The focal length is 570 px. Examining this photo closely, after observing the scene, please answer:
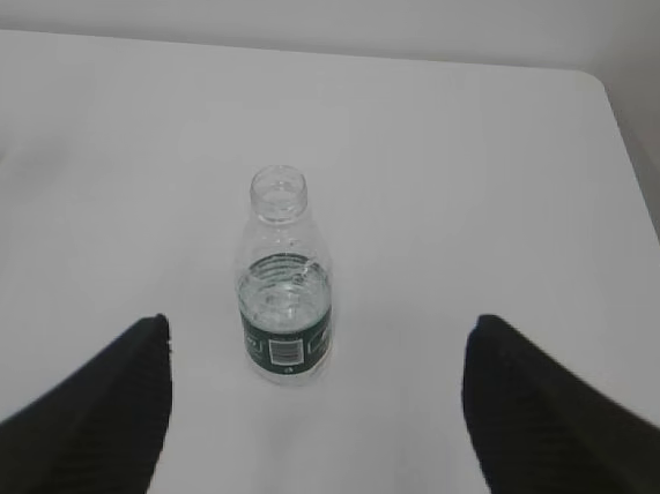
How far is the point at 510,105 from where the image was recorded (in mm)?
612

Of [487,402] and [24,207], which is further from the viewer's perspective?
[24,207]

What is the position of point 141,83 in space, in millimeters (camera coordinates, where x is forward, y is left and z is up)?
(621, 209, 182)

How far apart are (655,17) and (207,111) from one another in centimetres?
49.4

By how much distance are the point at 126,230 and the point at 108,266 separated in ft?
0.128

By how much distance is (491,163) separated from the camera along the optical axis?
1.816 feet

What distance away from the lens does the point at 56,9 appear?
2.229 feet

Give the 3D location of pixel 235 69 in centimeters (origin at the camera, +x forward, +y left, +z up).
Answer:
(64.2, 10.9, 20.4)

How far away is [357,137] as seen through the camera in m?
0.572

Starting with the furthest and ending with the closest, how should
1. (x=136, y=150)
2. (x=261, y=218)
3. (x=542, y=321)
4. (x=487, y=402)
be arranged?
1. (x=136, y=150)
2. (x=542, y=321)
3. (x=261, y=218)
4. (x=487, y=402)

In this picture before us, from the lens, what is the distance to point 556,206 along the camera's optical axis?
51.8 cm

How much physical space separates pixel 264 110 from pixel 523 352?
53.3 centimetres

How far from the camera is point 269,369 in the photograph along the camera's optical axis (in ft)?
1.238

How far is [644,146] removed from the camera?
2.409ft

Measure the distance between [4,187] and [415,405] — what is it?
1.345 feet

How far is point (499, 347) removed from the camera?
103 mm

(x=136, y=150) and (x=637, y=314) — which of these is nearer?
(x=637, y=314)

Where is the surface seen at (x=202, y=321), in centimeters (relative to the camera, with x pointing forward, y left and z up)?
(43.3, 9.7, -5.6)

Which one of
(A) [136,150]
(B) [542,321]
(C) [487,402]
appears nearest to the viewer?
(C) [487,402]

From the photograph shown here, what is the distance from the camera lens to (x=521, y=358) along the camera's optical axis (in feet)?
0.323

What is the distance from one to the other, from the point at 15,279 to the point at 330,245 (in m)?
0.254

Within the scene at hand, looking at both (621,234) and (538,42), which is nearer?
(621,234)

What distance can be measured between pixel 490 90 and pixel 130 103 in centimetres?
39.4
